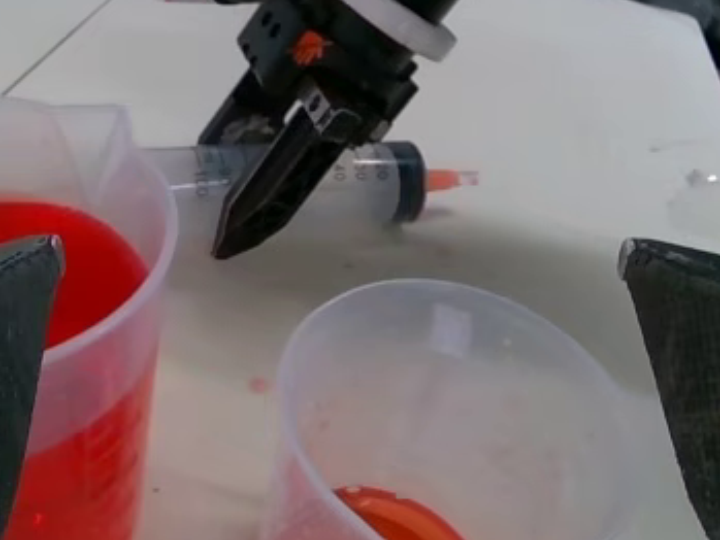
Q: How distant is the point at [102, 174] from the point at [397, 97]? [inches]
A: 5.1in
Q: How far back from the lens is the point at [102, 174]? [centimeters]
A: 19.0cm
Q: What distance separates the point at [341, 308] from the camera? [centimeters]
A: 19.1cm
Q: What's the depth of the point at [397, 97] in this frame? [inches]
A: 11.3in
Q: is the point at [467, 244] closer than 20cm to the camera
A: No
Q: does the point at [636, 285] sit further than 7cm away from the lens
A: Yes
